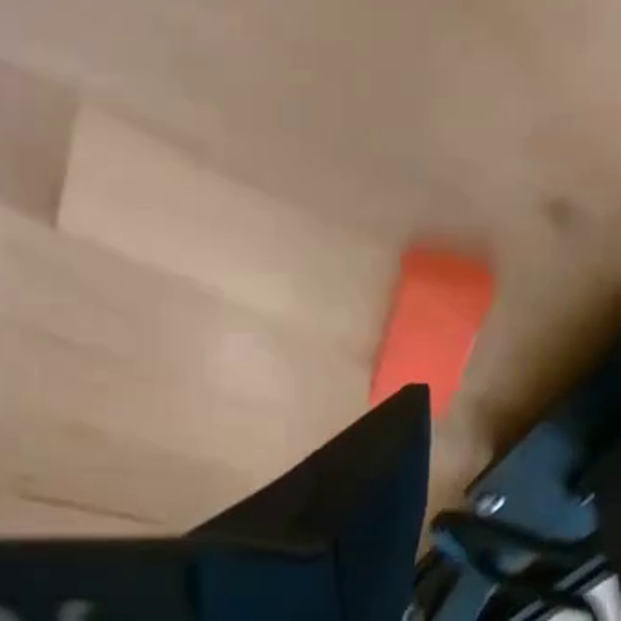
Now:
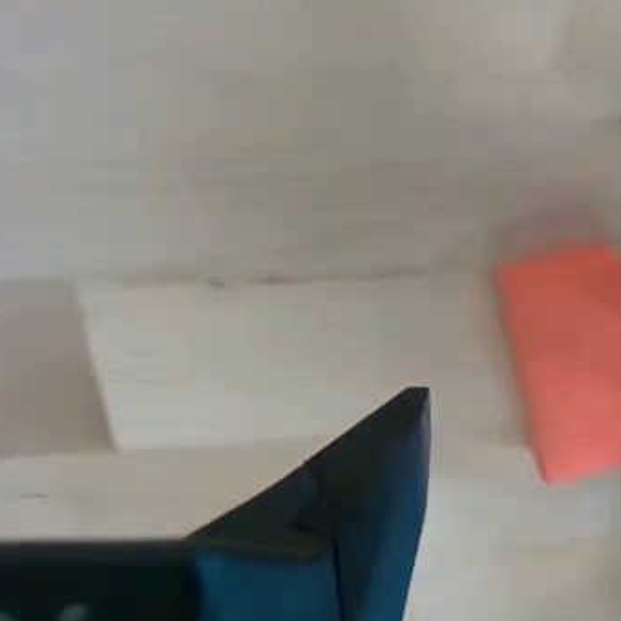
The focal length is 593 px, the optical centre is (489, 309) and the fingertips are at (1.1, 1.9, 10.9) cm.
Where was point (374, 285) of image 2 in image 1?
[313, 223]
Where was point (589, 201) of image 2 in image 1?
[495, 241]
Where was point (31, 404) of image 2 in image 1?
[1, 164]
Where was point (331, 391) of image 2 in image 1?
[247, 272]
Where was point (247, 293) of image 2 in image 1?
[216, 179]
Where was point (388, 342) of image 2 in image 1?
[303, 263]
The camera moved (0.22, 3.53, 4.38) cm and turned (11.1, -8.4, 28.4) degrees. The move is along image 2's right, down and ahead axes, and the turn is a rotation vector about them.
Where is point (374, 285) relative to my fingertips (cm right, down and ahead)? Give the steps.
Match in image 1: (313, 223)
Lens distortion: small
With the camera's turn undone = (313, 223) rotated by (-11.1, 8.4, -28.4) degrees = (409, 405)
Shift in y = 405 - 285 = 120 px
Pixels from centre = 405 - 309 = 96 px
Depth = (focal length * move down - pixels from centre * move ahead) / shift = (593 * 3.53 - 96 * 4.38) / 120 = (2093.29 - 420.48) / 120 = 1672.81 / 120 = 13.9 cm
Right of the camera = (x - centre x) * depth / focal length = (374 - 489) * 13.9 / 593 = -2.7 cm
Down from the camera = (y - centre y) * depth / focal length = (285 - 309) * 13.9 / 593 = -0.6 cm
From the fingertips = (right, down, depth) - fingertips = (-2.7, -0.6, 13.9) - (1.1, 1.9, 10.9) = (-3.8, -2.5, 3.0) cm
Between the fingers? no
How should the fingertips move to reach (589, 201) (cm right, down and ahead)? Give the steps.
Match in image 1: (495, 241)
Lens distortion: small
With the camera's turn undone = (495, 241) rotated by (-11.1, 8.4, -28.4) degrees = (574, 336)
Shift in y = 336 - 201 = 135 px
Pixels from centre = 336 - 309 = 27 px
Depth = (focal length * move down - pixels from centre * move ahead) / shift = (593 * 3.53 - 27 * 4.38) / 135 = (2093.29 - 118.26) / 135 = 1975.03 / 135 = 14.6 cm
Right of the camera = (x - centre x) * depth / focal length = (589 - 489) * 14.6 / 593 = 2.5 cm
Down from the camera = (y - centre y) * depth / focal length = (201 - 309) * 14.6 / 593 = -2.7 cm
From the fingertips = (right, down, depth) - fingertips = (2.5, -2.7, 14.6) - (1.1, 1.9, 10.9) = (1.4, -4.6, 3.7) cm
Between the fingers? no
